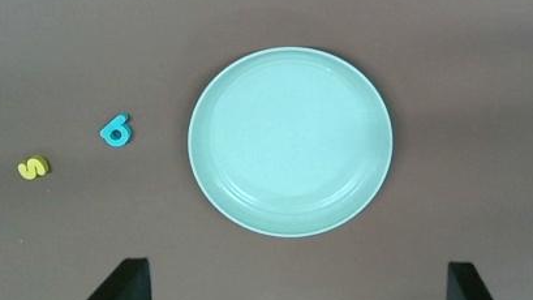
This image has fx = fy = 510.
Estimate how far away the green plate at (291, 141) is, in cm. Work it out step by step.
True size ≈ 19.9 cm
Edges: (188, 142), (392, 142)
Size in the image = 392 - 188 = 204 px
Distance from the camera = focal length * true size / size in the image = 510 * 19.9 / 204 = 49.8 cm
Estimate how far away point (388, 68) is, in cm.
50.0
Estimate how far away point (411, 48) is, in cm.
49.6
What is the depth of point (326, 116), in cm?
50.5
